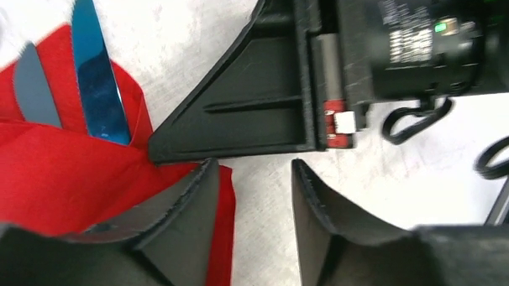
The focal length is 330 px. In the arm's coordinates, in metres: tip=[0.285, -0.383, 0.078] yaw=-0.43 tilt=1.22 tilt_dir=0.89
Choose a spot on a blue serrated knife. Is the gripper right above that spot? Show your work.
Blue serrated knife: pixel (105, 117)
Where the gripper would land: (204, 176)
Error right in the image ≈ -0.058 m
Error up in the image ≈ 0.026 m
Image right, in the arm's axes = (cos(yaw), sin(yaw)) = (cos(-0.43), sin(-0.43)) = (0.909, -0.417)
Image up, in the arm's axes = (-sin(yaw), cos(yaw)) = (0.417, 0.909)
Move = error right · image right + error up · image up = -0.058 · (0.909, -0.417) + 0.026 · (0.417, 0.909) = (-0.042, 0.048) m
Goal = tip + move = (0.285, -0.383) + (-0.042, 0.048) = (0.243, -0.335) m
Length of the move = √((-0.042)² + 0.048²) = 0.064 m
Lined up (within 0.02 m)? 0.064 ≥ 0.02, so no
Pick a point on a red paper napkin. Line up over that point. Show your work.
Red paper napkin: pixel (68, 179)
Where the gripper would land: (204, 176)
Error right in the image ≈ -0.071 m
Error up in the image ≈ -0.009 m
Image right, in the arm's axes = (cos(yaw), sin(yaw)) = (cos(-0.43), sin(-0.43)) = (0.909, -0.417)
Image up, in the arm's axes = (-sin(yaw), cos(yaw)) = (0.417, 0.909)
Move = error right · image right + error up · image up = -0.071 · (0.909, -0.417) + (-0.009) · (0.417, 0.909) = (-0.068, 0.021) m
Goal = tip + move = (0.285, -0.383) + (-0.068, 0.021) = (0.217, -0.362) m
Length of the move = √((-0.068)² + 0.021²) = 0.071 m
Already lined up (within 0.02 m)? 0.071 ≥ 0.02, so no
